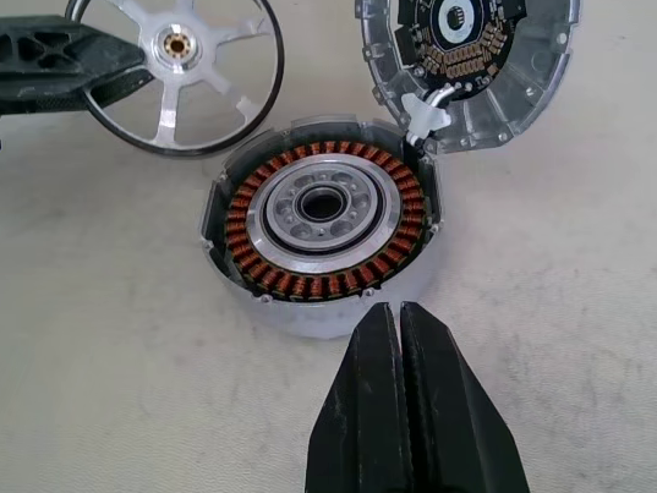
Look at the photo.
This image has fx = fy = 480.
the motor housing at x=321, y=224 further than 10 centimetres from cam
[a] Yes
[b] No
[a] Yes
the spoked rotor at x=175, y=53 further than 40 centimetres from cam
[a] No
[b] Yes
[a] No
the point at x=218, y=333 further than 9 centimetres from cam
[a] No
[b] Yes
[b] Yes
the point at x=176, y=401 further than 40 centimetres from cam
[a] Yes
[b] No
[b] No
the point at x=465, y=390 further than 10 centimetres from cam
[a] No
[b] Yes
[a] No
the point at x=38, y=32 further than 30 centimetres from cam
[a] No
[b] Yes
[a] No
